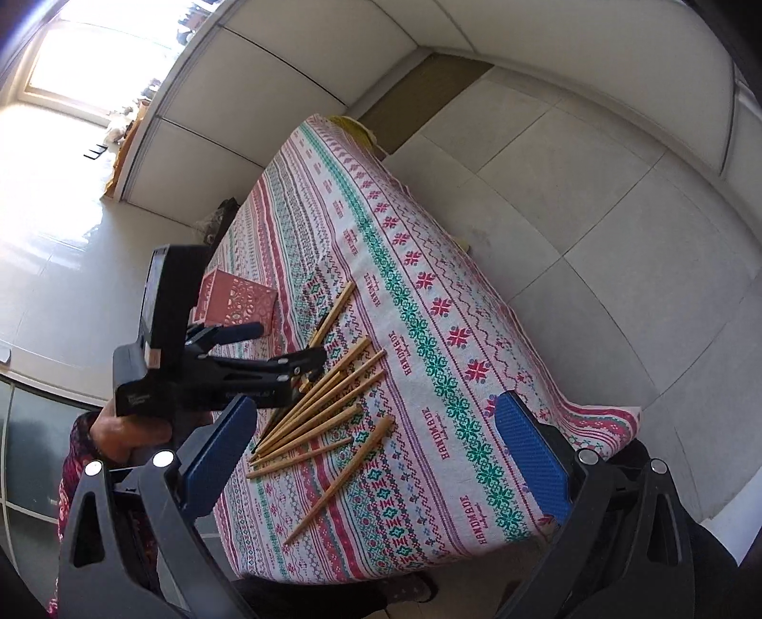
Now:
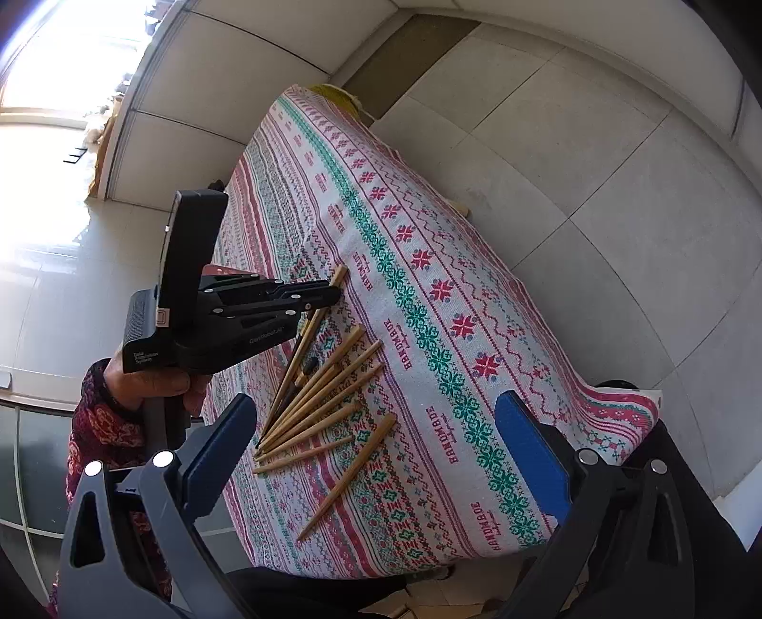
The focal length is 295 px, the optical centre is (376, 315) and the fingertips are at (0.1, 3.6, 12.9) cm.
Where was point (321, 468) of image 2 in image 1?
[317, 469]
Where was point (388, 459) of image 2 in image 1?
[384, 458]
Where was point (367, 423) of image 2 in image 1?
[366, 425]
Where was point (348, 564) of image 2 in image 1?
[336, 566]
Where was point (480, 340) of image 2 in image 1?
[472, 349]
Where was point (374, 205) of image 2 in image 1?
[386, 233]
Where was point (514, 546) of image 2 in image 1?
[500, 539]
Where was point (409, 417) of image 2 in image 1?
[406, 418]
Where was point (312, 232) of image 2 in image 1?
[327, 252]
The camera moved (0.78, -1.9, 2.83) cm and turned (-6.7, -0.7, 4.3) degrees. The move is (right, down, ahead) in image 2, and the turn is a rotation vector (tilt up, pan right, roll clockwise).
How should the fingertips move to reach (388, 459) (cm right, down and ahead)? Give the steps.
Match in image 1: (384, 458)
Lens distortion: small
With the camera's turn undone = (384, 458) rotated by (6.7, 0.7, -4.3) degrees = (396, 417)
Disparity in y = 417 - 459 = -42 px
Pixels from centre = 417 - 315 = 102 px
Depth = (focal length * move down - pixels from centre * move ahead) / disparity = (295 * (-1.9) - 102 * 2.83) / (-42) = (-560.5 - 288.66) / (-42) = -849.16 / (-42) = 20.2 cm
Right of the camera ≈ 0.9 cm
Down from the camera ≈ 10.8 cm
From the fingertips = (right, down, depth) - fingertips = (0.9, 10.8, 20.2) - (0.1, 3.6, 12.9) = (0.8, 7.2, 7.3) cm
If I closed now, would that point be between the fingertips? no
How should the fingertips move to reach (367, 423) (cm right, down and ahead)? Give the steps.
Match in image 1: (366, 425)
Lens distortion: small
With the camera's turn undone = (366, 425) rotated by (6.7, 0.7, -4.3) degrees = (377, 387)
Disparity in y = 387 - 423 = -36 px
Pixels from centre = 387 - 315 = 72 px
Depth = (focal length * move down - pixels from centre * move ahead) / disparity = (295 * (-1.9) - 72 * 2.83) / (-36) = (-560.5 - 203.76) / (-36) = -764.26 / (-36) = 21.2 cm
Right of the camera ≈ -0.7 cm
Down from the camera ≈ 8.2 cm
From the fingertips = (right, down, depth) - fingertips = (-0.7, 8.2, 21.2) - (0.1, 3.6, 12.9) = (-0.8, 4.6, 8.3) cm
If I closed now, would that point be between the fingertips? no
